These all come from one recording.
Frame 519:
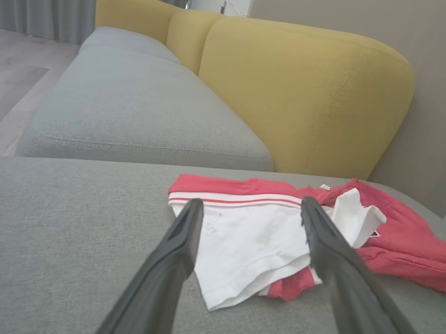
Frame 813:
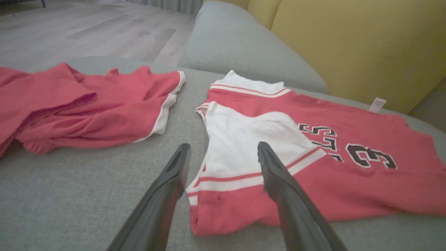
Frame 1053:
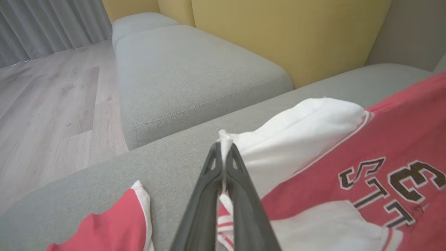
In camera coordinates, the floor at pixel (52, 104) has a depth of 125.4 centimeters.
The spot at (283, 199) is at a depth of 19.8 centimeters.
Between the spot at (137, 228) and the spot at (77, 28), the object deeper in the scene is the spot at (77, 28).
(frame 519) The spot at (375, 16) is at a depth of 80.1 centimeters.
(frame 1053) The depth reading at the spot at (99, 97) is 126.9 centimeters.
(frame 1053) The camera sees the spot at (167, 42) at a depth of 83.0 centimeters.
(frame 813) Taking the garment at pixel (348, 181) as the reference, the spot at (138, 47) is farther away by 119.6 centimeters.
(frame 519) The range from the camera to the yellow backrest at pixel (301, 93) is 66.4 centimeters.
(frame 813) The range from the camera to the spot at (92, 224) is 12.9 centimeters.
